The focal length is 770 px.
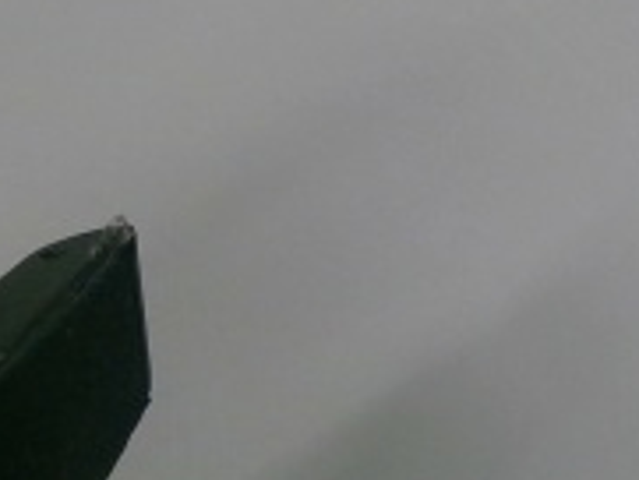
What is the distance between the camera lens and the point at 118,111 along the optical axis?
0.653 feet

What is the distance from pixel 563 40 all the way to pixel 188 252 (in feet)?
0.35

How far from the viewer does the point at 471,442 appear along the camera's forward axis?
0.14 metres

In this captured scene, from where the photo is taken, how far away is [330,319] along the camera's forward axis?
15.9 cm

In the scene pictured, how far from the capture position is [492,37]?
192 mm

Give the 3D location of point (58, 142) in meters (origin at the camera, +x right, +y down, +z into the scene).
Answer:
(-0.064, -0.024, 0.196)

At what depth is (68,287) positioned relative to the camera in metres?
0.08

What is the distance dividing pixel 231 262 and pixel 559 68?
92 mm

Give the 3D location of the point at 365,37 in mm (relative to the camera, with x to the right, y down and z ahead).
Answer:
(12, -53, 199)

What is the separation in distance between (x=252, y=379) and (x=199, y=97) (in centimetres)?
7.8

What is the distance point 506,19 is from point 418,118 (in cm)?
4.0

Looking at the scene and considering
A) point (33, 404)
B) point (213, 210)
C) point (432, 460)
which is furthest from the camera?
point (213, 210)

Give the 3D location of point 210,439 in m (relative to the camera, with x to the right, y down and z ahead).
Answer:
(-0.020, 0.038, 0.151)

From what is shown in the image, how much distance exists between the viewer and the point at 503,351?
14.9 cm

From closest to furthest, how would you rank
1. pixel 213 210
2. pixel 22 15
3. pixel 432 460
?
1. pixel 432 460
2. pixel 213 210
3. pixel 22 15

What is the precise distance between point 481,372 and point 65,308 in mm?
90

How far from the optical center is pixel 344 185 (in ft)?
0.58

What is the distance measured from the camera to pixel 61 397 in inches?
3.15

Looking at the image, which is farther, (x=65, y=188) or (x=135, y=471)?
(x=65, y=188)

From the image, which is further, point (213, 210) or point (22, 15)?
point (22, 15)

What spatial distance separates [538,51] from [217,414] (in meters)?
0.12

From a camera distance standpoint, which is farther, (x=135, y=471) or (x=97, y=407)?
(x=135, y=471)

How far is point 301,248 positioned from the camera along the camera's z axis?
16.9cm
